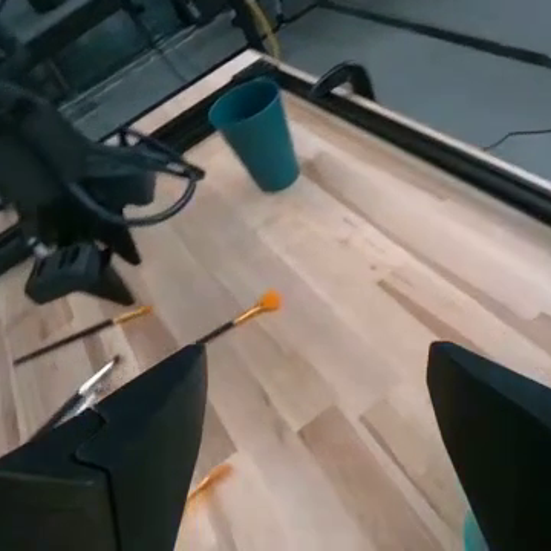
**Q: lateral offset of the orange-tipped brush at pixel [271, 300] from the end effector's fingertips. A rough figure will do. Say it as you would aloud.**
left: two centimetres

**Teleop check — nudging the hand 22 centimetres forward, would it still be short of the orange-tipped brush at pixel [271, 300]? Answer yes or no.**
yes

